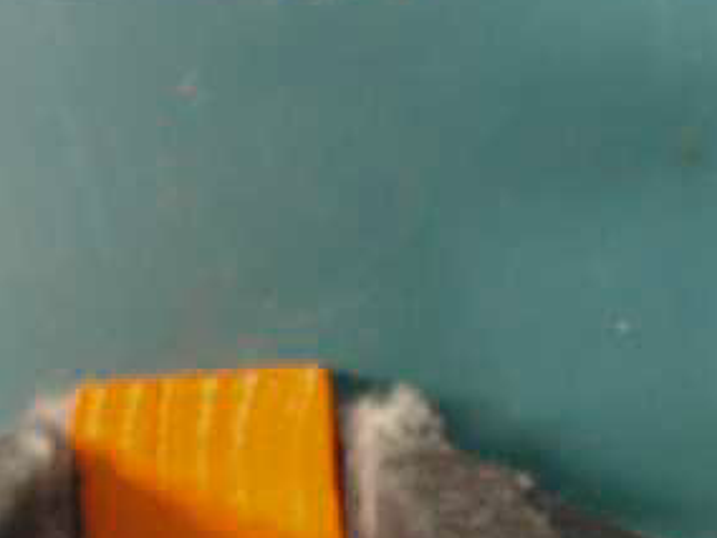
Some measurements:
Is the block @ (205, 496) less than 0.4 metres from the camera? Answer in JSON.
Answer: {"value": true}
Straight-line distance, the surface at (569, 243) to the block @ (205, 496)? In meters, please. Answer in JSON.
Answer: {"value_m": 0.047}
Estimate the camera's range to the surface at (114, 107). In meters, please. Answer in JSON.
Answer: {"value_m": 0.175}
The surface at (463, 145) is how far from the camera? In meters, please. Answer in JSON.
Answer: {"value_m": 0.177}
depth of the surface at (210, 385)
In meters, please. Answer in JSON.
Answer: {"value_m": 0.171}
Say the depth of the surface at (23, 1). In meters, please. Answer in JSON.
Answer: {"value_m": 0.175}
How far back from the lens is the surface at (569, 243)? In meters, please. Answer in JSON.
Answer: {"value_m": 0.177}
For this image, determine the depth of the surface at (321, 281). In meters, please. Answer in JSON.
Answer: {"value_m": 0.175}
